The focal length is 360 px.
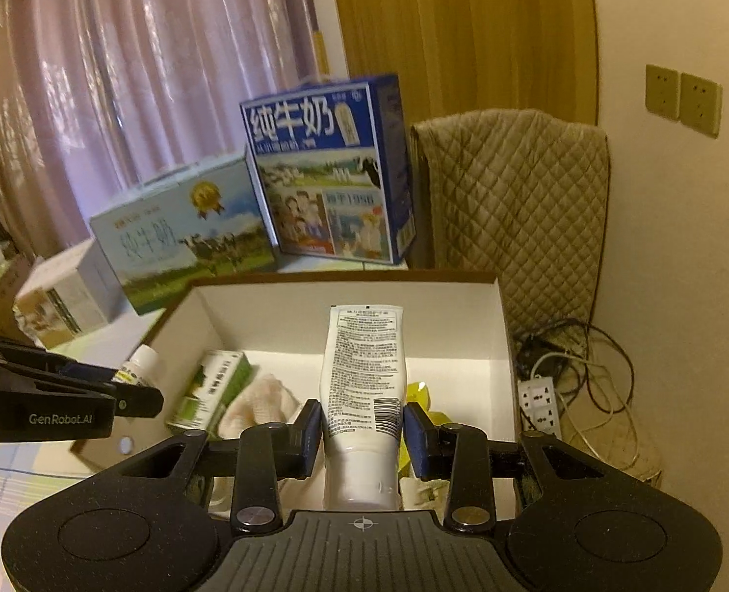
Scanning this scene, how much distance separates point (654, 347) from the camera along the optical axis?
1.869 feet

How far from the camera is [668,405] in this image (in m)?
0.521

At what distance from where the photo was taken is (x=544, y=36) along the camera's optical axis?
0.492m

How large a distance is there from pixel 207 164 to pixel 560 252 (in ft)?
2.227

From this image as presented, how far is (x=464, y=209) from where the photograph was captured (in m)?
0.619

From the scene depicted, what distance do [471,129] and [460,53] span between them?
0.141 meters

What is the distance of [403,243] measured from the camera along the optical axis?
22.35 inches

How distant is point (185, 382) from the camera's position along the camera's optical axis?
15.00 inches

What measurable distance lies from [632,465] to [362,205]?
2.243 ft

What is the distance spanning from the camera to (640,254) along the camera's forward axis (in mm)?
582

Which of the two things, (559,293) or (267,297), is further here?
(559,293)

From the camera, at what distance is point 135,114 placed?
1.119m

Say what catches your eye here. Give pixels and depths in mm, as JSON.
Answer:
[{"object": "power strip", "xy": [540, 410], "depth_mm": 579}, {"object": "white tube", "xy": [364, 371], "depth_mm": 154}, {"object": "quilted cover", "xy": [516, 214], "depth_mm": 635}, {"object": "box", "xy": [462, 326], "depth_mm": 363}]

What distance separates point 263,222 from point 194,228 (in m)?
0.110

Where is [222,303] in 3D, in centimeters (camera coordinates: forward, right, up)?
(41.0, -16.7, -0.8)

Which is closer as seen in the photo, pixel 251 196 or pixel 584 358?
pixel 251 196

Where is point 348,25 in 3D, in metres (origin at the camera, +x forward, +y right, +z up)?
(0.470, -0.025, 0.434)

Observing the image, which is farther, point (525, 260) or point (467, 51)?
point (525, 260)
